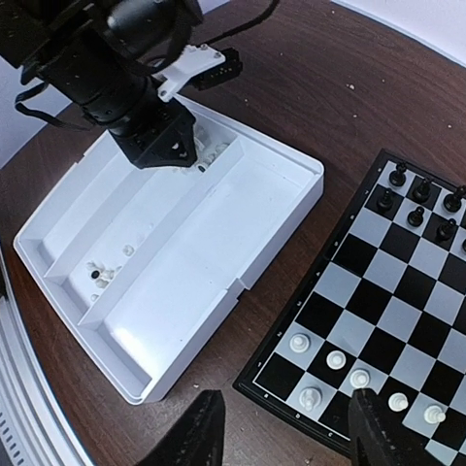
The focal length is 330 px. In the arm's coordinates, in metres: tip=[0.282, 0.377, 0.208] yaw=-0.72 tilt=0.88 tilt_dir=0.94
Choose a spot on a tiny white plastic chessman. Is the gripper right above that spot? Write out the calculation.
Tiny white plastic chessman: at (299, 344)
Spot straight below the gripper: (309, 391)
Error right in the picture ≈ -0.007 m
Error up in the picture ≈ 0.041 m
Picture right, in the arm's axes = (cos(yaw), sin(yaw)) = (cos(-0.72), sin(-0.72)) = (0.752, -0.659)
Picture up, in the arm's axes = (-sin(yaw), cos(yaw)) = (0.659, 0.752)
Move = error right · picture right + error up · picture up = -0.007 · (0.752, -0.659) + 0.041 · (0.659, 0.752) = (0.022, 0.035) m
New position = tip + move = (0.282, 0.377) + (0.022, 0.035) = (0.304, 0.412) m
Distance to move = √(0.022² + 0.035²) = 0.041 m
Lined up (within 0.02 m)? 0.041 ≥ 0.02, so no
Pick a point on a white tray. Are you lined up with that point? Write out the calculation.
White tray: at (204, 233)
Spot straight below the gripper: (309, 391)
Error right in the picture ≈ -0.103 m
Error up in the picture ≈ 0.155 m
Picture right, in the arm's axes = (cos(yaw), sin(yaw)) = (cos(-0.72), sin(-0.72)) = (0.752, -0.659)
Picture up, in the arm's axes = (-sin(yaw), cos(yaw)) = (0.659, 0.752)
Move = error right · picture right + error up · picture up = -0.103 · (0.752, -0.659) + 0.155 · (0.659, 0.752) = (0.025, 0.184) m
New position = tip + move = (0.282, 0.377) + (0.025, 0.184) = (0.307, 0.561) m
Distance to move = √(0.025² + 0.184²) = 0.186 m
Lined up (within 0.02 m)? 0.186 ≥ 0.02, so no
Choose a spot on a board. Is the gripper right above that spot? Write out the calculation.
Board: at (442, 327)
Spot straight below the gripper: (309, 391)
Error right in the picture ≈ 0.120 m
Error up in the picture ≈ 0.045 m
Picture right, in the arm's axes = (cos(yaw), sin(yaw)) = (cos(-0.72), sin(-0.72)) = (0.752, -0.659)
Picture up, in the arm's axes = (-sin(yaw), cos(yaw)) = (0.659, 0.752)
Move = error right · picture right + error up · picture up = 0.120 · (0.752, -0.659) + 0.045 · (0.659, 0.752) = (0.120, -0.045) m
New position = tip + move = (0.282, 0.377) + (0.120, -0.045) = (0.402, 0.332) m
Distance to move = √(0.120² + (-0.045)²) = 0.128 m
Lined up (within 0.02 m)? 0.128 ≥ 0.02, so no
